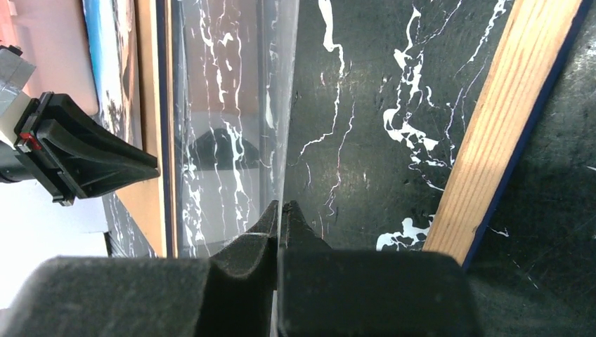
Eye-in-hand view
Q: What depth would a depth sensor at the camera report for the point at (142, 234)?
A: The range from the camera to the point at (142, 234) is 0.562 m.
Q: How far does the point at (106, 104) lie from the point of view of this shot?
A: The picture puts the point at (106, 104) at a depth of 0.571 m.
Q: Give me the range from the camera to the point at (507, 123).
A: The point at (507, 123) appears at a camera distance of 0.117 m.
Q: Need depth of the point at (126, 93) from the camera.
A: In this image, the depth of the point at (126, 93) is roughly 0.465 m.
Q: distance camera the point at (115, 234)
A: The point at (115, 234) has a depth from the camera of 0.775 m.
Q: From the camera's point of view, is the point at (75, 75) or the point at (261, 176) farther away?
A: Between the point at (261, 176) and the point at (75, 75), the one lying at greater depth is the point at (75, 75).
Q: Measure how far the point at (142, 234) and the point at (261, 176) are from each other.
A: A string stretched from the point at (142, 234) to the point at (261, 176) would measure 0.423 m.
